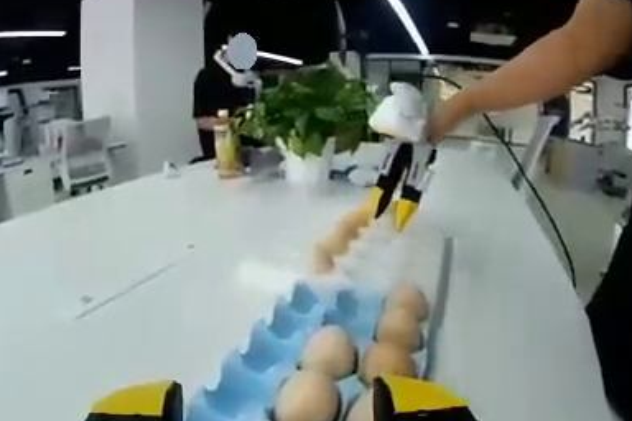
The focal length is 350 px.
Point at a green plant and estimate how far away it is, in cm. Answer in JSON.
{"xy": [316, 106], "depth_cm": 81.4}
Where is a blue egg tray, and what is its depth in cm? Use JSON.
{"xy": [232, 411], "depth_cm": 21.1}
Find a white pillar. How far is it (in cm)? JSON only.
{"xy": [140, 20], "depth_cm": 264.0}
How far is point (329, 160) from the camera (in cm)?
94.4
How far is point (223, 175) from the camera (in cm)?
105.8
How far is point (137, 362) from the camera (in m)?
0.286
